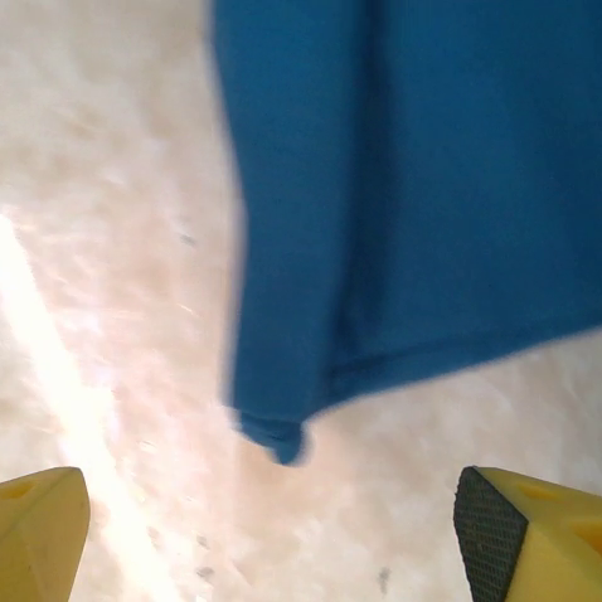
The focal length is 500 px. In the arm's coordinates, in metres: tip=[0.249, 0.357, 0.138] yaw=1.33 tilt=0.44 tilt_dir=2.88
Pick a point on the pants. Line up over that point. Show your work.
Pants: at (461, 185)
Going straight down, the gripper lands at: (270, 388)
Error right in the image ≈ 0.086 m
Error up in the image ≈ 0.087 m
Image right, in the arm's axes = (cos(yaw), sin(yaw)) = (cos(1.33), sin(1.33)) = (0.238, 0.971)
Image up, in the arm's axes = (-sin(yaw), cos(yaw)) = (-0.971, 0.238)
Move = error right × image right + error up × image up = 0.086 × (0.238, 0.971) + 0.087 × (-0.971, 0.238) = (-0.064, 0.104) m
Target = tip + move = (0.249, 0.357) + (-0.064, 0.104) = (0.185, 0.461) m
Length of the move = √((-0.064)² + 0.104²) = 0.122 m
Lined up already (within 0.02 m)? 0.122 ≥ 0.02, so no
